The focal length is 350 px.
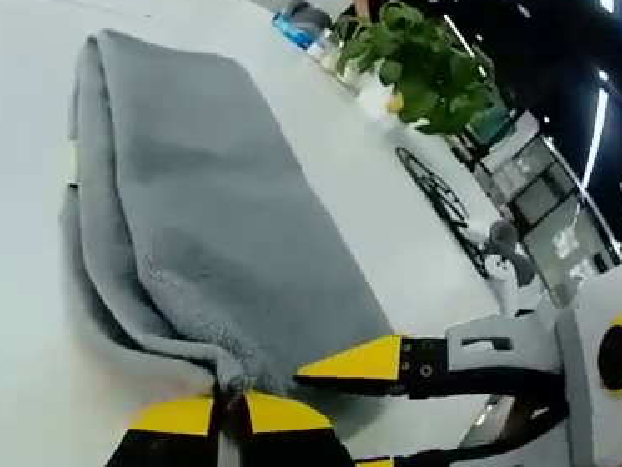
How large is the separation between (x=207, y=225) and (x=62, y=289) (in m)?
0.084

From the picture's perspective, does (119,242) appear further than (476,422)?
No

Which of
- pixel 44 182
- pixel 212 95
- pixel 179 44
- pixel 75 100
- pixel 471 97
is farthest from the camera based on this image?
pixel 471 97

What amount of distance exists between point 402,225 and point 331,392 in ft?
0.967

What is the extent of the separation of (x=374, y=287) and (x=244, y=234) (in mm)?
149

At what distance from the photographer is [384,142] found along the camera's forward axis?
2.254ft

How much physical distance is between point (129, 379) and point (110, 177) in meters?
0.107

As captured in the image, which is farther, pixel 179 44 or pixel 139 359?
pixel 179 44

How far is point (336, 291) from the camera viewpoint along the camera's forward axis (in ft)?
0.731

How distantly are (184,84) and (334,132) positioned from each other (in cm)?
27.8

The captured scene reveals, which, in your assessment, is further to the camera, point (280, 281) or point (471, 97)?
point (471, 97)

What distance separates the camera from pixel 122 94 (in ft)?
0.674

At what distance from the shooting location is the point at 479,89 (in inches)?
25.86

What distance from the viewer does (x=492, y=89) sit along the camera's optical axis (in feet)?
2.244

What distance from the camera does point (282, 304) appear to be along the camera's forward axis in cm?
18.7

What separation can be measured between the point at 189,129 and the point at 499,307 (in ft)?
1.983

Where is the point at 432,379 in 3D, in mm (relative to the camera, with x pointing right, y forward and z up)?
(55, 137, -61)

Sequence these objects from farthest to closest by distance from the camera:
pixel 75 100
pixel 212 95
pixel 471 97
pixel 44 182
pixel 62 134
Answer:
pixel 471 97
pixel 212 95
pixel 75 100
pixel 62 134
pixel 44 182

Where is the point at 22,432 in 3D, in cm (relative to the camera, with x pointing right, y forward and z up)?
(-9.9, 7.9, -7.3)

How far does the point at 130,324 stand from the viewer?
127 mm

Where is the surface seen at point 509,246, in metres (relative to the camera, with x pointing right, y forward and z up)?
(0.469, 0.734, -0.028)

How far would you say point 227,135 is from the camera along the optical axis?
0.255 m

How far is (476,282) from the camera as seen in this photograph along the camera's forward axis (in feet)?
1.817
